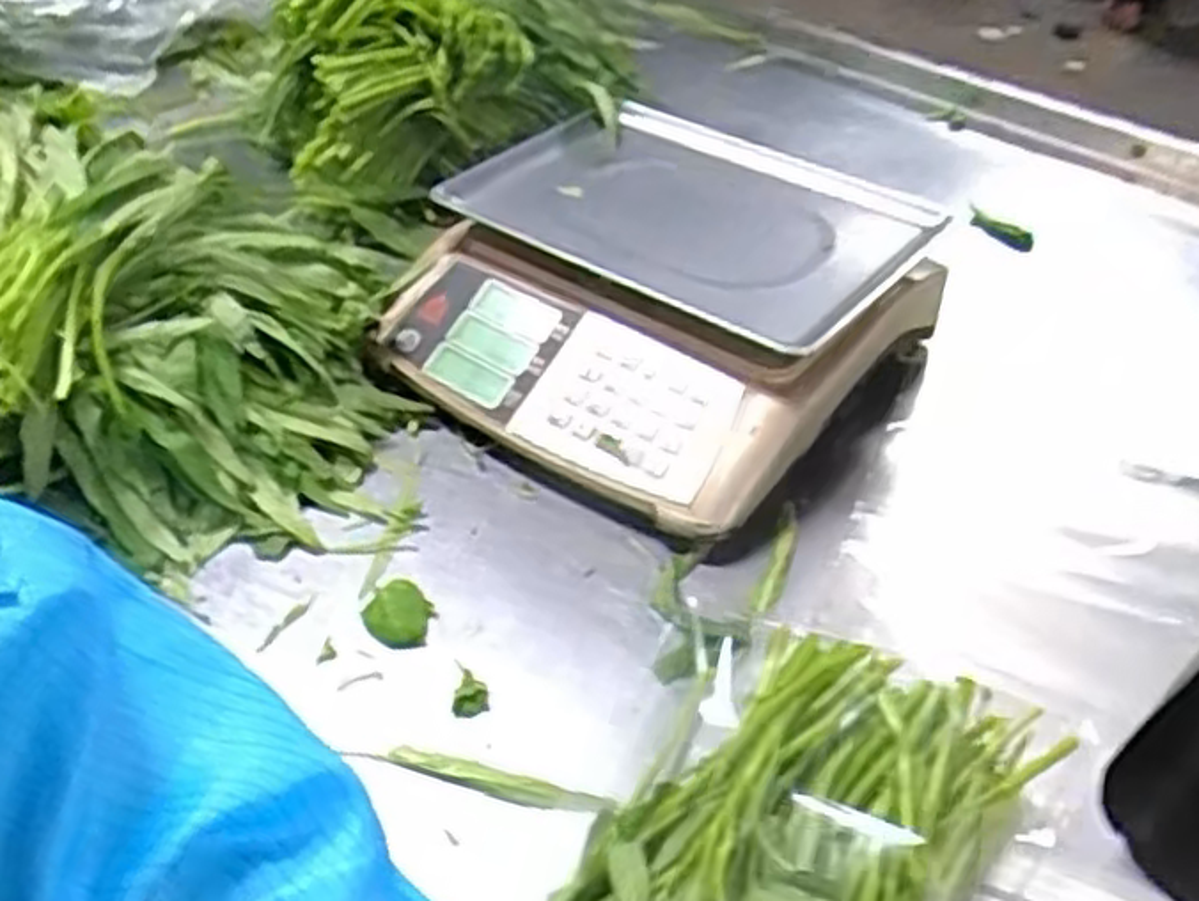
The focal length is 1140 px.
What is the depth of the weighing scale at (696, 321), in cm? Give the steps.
Opposite edges: (433, 199), (863, 381)
True size ≈ 35.6 cm
Size in the image = √((863 - 433)² + (381 - 199)²) = 467 px
Depth = focal length · true size / size in the image = 1140 · 35.6 / 467 = 86.9 cm
